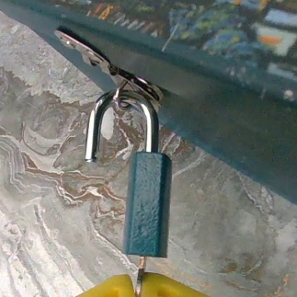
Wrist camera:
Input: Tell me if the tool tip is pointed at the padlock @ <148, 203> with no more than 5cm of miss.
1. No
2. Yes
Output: 2
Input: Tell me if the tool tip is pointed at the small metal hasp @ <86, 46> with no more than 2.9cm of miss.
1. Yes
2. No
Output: 2
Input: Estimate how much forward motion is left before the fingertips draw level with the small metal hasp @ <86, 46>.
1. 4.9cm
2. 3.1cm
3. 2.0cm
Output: 2
